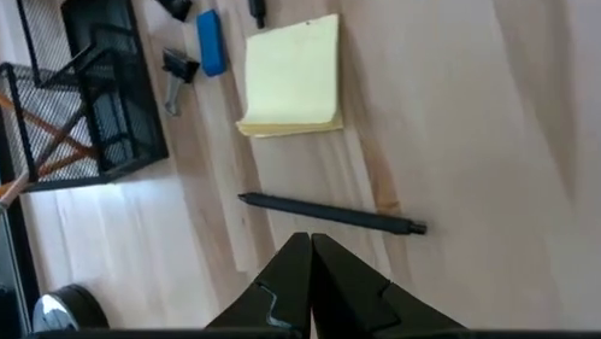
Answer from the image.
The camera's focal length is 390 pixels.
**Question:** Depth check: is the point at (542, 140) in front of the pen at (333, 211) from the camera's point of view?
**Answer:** Yes.

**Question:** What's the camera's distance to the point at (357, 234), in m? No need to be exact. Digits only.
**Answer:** 0.27

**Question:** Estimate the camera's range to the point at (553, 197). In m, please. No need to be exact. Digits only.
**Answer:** 0.21

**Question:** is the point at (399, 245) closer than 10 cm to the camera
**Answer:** No.

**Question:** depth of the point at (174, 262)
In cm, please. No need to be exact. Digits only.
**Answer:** 36

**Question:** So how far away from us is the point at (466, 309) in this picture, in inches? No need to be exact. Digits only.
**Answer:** 9

